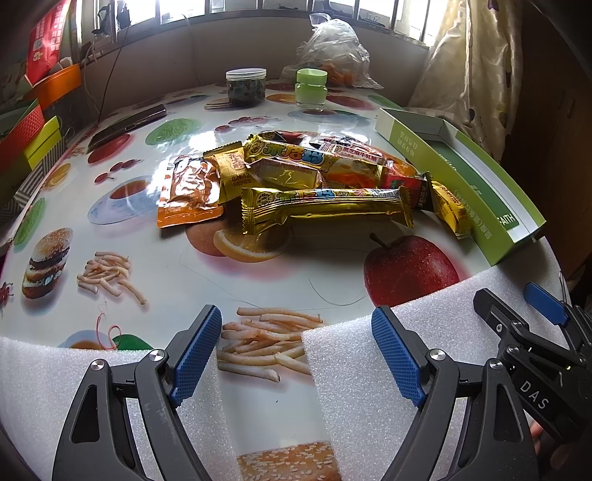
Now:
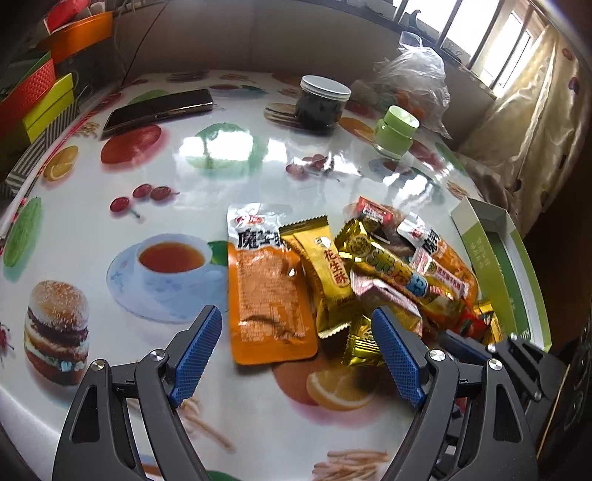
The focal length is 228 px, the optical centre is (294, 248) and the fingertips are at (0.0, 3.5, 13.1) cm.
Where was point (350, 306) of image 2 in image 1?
[247, 182]
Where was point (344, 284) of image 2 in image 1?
[240, 167]
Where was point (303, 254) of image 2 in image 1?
[215, 161]
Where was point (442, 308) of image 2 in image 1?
[348, 167]
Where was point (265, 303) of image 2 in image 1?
[185, 189]
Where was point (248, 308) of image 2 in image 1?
[172, 195]
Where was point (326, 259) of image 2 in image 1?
[229, 158]
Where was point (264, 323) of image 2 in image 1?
[182, 201]
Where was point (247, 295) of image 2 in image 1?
[173, 189]
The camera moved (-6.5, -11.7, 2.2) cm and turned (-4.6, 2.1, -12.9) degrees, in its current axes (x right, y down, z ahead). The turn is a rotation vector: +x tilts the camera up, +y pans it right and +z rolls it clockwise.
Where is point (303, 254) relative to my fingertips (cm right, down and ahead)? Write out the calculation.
Same point in image 1: (215, 161)
Lens distortion: too large to triangulate
Estimated depth ≈ 15.2 cm
Right of the camera = (x − centre x) × depth ÷ focal length = (303 − 294) × 15.2 ÷ 228 = 0.6 cm
Down from the camera = (y − centre y) × depth ÷ focal length = (254 − 248) × 15.2 ÷ 228 = 0.4 cm
From the fingertips = (right, down, depth) − fingertips = (0.6, 0.4, 15.2) − (0.0, 3.5, 13.1) = (0.6, -3.1, 2.1) cm
Is that point where the fingertips would close? no
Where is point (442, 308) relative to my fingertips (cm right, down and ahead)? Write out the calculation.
Same point in image 1: (348, 167)
Lens distortion: too large to triangulate
Estimated depth ≈ 14.9 cm
Right of the camera ≈ 11.8 cm
Down from the camera ≈ 4.8 cm
From the fingertips = (right, down, depth) − fingertips = (11.8, 4.8, 14.9) − (0.0, 3.5, 13.1) = (11.8, 1.3, 1.8) cm
Is that point where the fingertips would close? no
